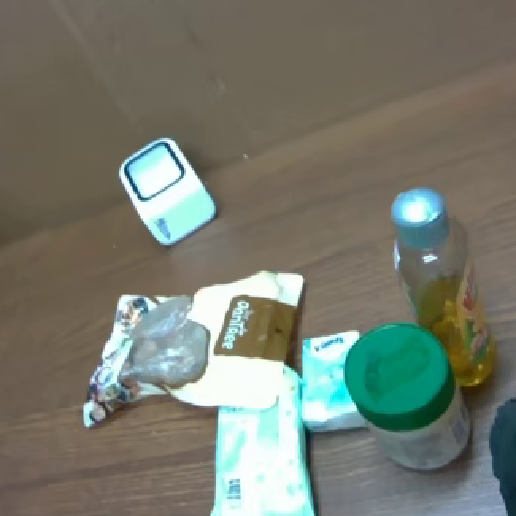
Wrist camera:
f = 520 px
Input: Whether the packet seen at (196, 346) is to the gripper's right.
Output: no
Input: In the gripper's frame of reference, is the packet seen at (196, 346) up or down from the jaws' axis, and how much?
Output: Move 224mm down.
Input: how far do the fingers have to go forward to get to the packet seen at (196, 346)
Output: 322mm more.
